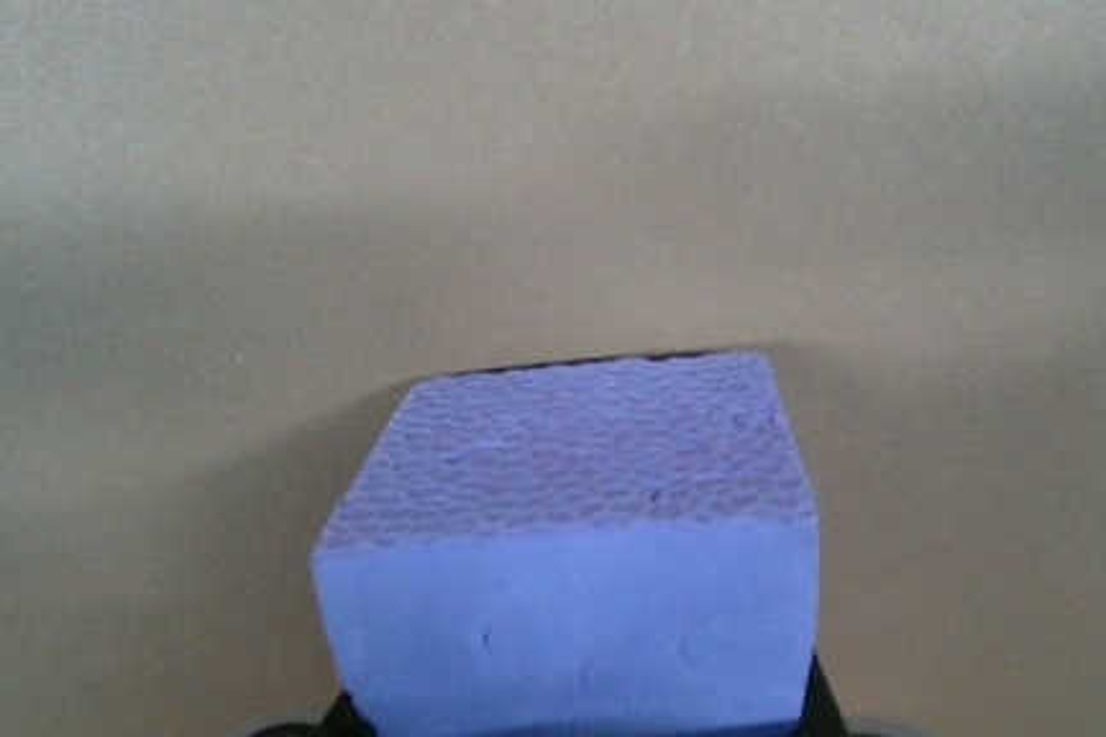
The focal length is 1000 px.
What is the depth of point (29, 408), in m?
0.164
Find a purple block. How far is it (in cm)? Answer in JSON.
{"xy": [567, 551], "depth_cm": 11.6}
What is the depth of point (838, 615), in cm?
19.2
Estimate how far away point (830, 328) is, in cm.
17.8
